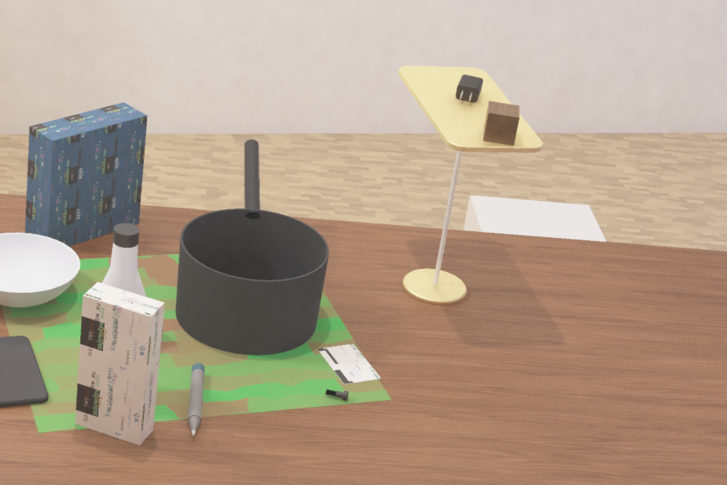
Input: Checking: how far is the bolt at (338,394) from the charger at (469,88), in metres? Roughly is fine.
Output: 0.5 metres
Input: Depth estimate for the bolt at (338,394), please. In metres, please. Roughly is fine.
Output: 2.0 metres
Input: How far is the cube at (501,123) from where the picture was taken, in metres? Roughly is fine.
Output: 2.0 metres
